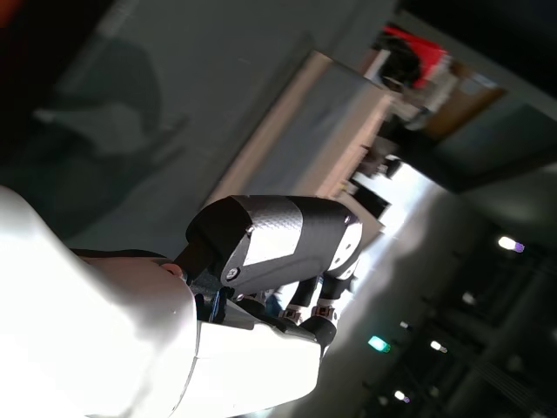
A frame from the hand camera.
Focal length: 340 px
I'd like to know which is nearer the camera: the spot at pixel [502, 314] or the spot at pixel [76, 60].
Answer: The spot at pixel [76, 60] is closer to the camera.
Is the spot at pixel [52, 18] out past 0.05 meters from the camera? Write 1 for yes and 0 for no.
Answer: 1
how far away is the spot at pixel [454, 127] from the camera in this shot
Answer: 4.50 meters, roughly.
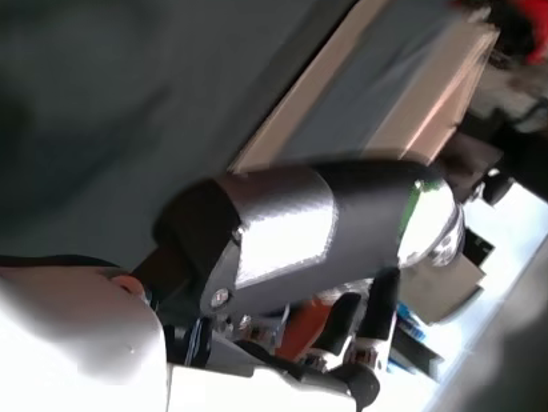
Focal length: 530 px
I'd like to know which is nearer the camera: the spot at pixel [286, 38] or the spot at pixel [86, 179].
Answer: The spot at pixel [86, 179] is closer to the camera.
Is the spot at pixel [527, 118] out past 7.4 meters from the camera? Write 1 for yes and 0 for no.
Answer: 0
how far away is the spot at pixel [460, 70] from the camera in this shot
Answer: 0.35 meters, roughly.
